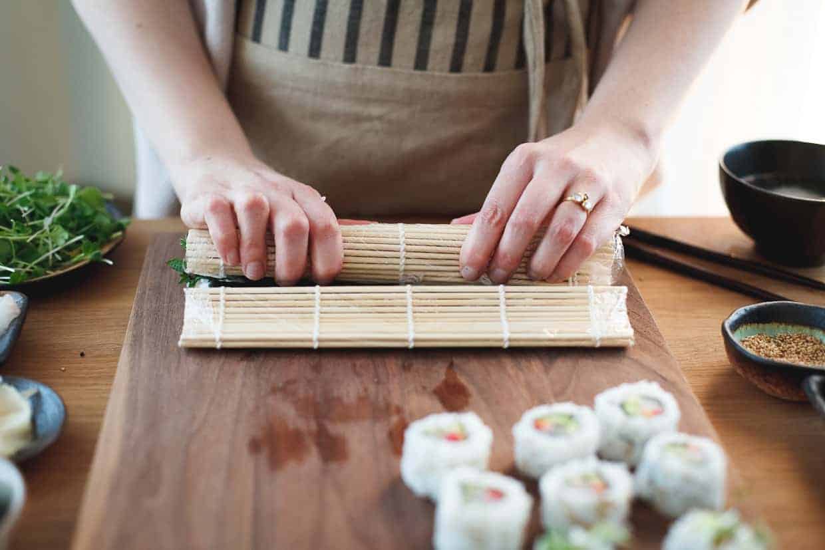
Would you say the sushi roll piece @ (586, 494) is wider than 9 centimeters?
Answer: no
Which of the bamboo sushi rolling mat @ (403, 317) and the black chopstick @ (698, 272) is the camera farther from?
Answer: the black chopstick
Compute the norm of the vector from the black chopstick @ (698, 272) to the sushi roll piece @ (586, 494). Measure in centimetres.
Answer: 27.0 centimeters
How long is the bamboo sushi rolling mat @ (403, 317) from one end to the other, in centimetres?
Answer: 23.0 centimeters
